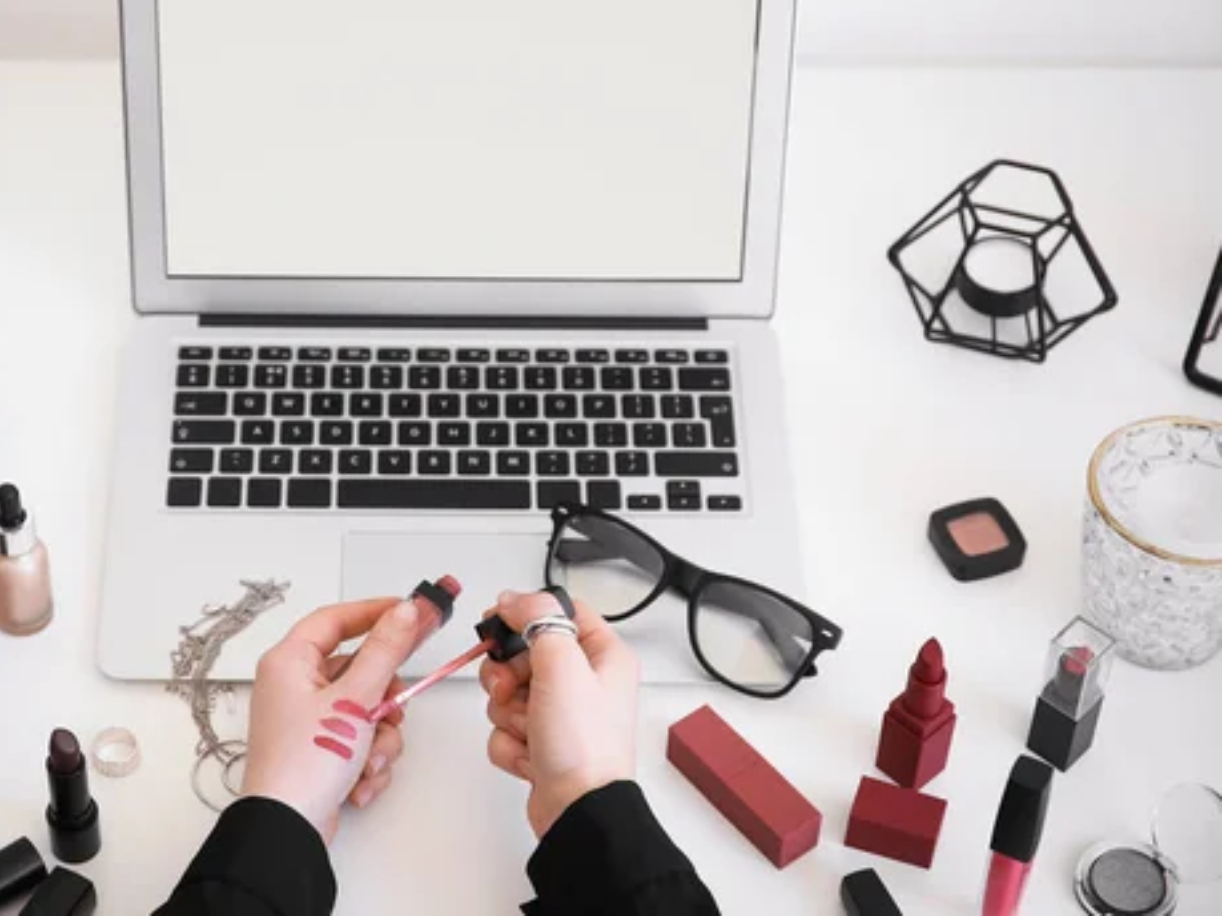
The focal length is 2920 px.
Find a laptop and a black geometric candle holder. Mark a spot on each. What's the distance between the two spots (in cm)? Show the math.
Laptop: pixel (445, 254), depth ≈ 144.7 cm
Black geometric candle holder: pixel (1002, 264), depth ≈ 150.4 cm
Difference across the image ≈ 28.7 cm
Depth difference = 150.4 − 144.7 = 5.7 cm
Total distance = √(difference across the image² + depth difference²) = √(28.7² + 5.7²) = 29.3 cm
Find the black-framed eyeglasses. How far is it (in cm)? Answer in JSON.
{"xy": [714, 603], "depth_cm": 134.1}
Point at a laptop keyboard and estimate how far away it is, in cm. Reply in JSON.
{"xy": [451, 427], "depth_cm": 141.2}
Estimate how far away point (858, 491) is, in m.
1.42
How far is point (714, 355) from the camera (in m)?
1.44
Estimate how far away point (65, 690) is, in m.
1.32
